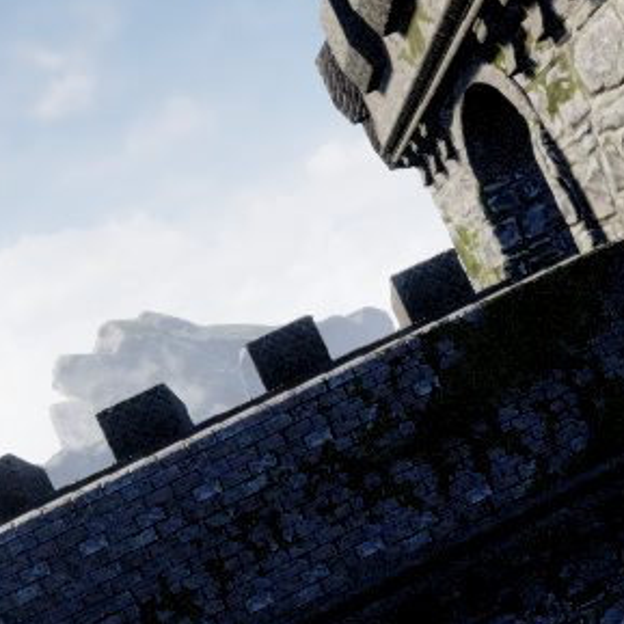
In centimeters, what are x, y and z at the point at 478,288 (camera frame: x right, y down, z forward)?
(377, -50, 1554)

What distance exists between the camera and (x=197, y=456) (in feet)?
27.7

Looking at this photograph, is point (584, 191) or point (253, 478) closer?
point (253, 478)

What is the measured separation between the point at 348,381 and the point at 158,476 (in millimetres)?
2597

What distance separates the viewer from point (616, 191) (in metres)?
8.57

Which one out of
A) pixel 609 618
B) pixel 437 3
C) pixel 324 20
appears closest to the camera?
pixel 609 618

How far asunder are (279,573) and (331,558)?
0.66 metres

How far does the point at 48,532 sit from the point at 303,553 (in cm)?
308

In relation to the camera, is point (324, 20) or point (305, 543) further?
point (324, 20)

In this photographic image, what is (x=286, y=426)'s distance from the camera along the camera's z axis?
850 centimetres

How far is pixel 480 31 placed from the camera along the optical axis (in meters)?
9.44

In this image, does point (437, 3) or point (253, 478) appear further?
point (437, 3)

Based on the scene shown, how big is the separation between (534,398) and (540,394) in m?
0.10

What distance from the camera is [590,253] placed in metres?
8.83

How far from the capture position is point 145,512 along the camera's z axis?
8.37 meters

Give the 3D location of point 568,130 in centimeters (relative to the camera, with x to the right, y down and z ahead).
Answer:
(337, -235, 903)

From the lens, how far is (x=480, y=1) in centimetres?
896

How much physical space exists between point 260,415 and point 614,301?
474cm

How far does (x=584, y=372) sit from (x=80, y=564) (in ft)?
21.8

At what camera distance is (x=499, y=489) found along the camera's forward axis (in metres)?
8.53

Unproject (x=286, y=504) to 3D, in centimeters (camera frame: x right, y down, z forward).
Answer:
(-31, 238, 843)

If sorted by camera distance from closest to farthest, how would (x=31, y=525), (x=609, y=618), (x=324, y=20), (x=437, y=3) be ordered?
(x=31, y=525) < (x=609, y=618) < (x=437, y=3) < (x=324, y=20)

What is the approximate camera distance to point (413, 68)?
1209 centimetres
